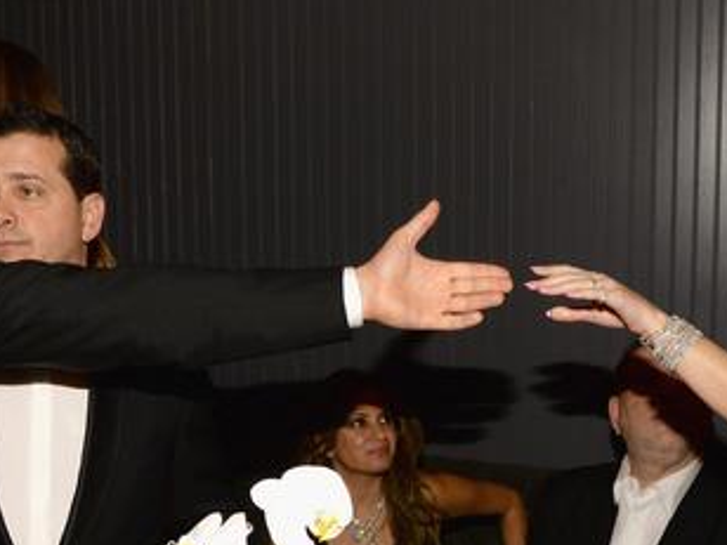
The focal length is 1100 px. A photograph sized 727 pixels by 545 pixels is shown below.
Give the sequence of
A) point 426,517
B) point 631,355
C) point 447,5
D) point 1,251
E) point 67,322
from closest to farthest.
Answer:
point 67,322
point 1,251
point 631,355
point 426,517
point 447,5

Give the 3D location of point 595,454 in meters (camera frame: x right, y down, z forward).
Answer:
(0.76, 0.60, 3.61)

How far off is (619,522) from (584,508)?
100mm

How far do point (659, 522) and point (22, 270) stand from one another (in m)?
1.71

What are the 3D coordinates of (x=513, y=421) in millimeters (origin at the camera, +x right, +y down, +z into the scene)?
(501, 499, 3694)

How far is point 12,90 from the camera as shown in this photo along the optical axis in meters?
2.65

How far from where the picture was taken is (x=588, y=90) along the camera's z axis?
3510mm

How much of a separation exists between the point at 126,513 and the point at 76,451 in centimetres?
16

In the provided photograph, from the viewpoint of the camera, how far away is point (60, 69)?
4.30 metres

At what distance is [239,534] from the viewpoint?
103 cm

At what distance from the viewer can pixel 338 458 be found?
3.11 m

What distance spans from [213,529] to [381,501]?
2.11 meters

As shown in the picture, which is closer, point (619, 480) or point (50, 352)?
point (50, 352)

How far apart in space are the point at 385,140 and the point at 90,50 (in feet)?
4.19

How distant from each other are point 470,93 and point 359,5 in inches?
19.6

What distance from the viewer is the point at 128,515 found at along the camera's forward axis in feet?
6.18

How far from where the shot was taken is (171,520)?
2000mm

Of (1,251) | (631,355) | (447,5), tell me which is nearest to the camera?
(1,251)

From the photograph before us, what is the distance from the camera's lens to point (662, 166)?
3441mm

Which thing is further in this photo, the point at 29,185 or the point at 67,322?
the point at 29,185

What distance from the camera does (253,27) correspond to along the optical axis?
3.95 metres

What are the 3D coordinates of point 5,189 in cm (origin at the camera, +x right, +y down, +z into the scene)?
(-68, -16, 209)

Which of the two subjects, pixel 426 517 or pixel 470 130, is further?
pixel 470 130
